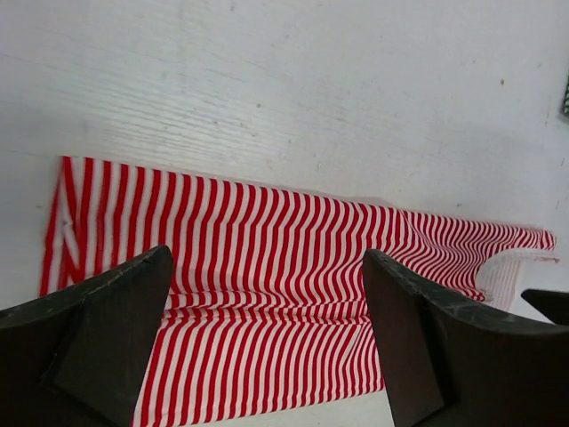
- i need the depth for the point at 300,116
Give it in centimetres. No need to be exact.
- 27 centimetres
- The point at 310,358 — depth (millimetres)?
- 314 millimetres
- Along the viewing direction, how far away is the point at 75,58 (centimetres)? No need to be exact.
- 19 centimetres
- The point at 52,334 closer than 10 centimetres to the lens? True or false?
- True
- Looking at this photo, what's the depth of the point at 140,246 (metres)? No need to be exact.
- 0.23 metres
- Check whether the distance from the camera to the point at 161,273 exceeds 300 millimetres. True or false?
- False
